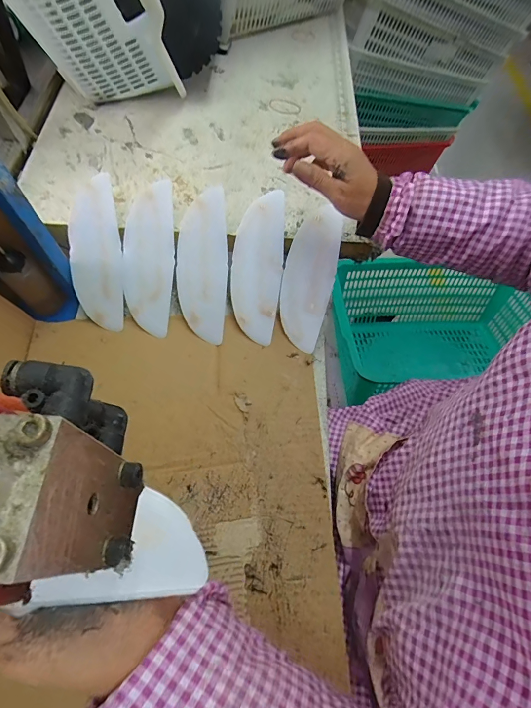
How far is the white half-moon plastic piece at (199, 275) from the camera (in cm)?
52.8
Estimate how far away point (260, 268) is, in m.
0.53
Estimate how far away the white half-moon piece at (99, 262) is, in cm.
52.3
